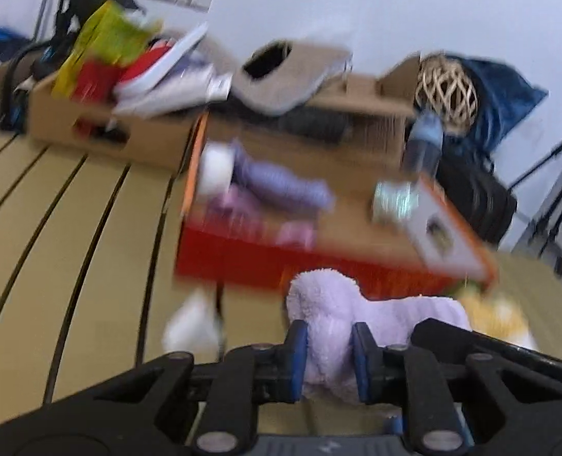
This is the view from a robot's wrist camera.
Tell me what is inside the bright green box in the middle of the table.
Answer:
The box in the middle of the table is orange-red on the outside, not bright green, and it holds a few purple and pale items.
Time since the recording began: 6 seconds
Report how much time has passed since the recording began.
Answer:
6 seconds have passed since the recording began.
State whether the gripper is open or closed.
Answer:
closed on a cloth
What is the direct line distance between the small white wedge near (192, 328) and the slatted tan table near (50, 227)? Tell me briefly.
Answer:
I get 18.3cm.
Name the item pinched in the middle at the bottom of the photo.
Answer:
a pale lavender cloth
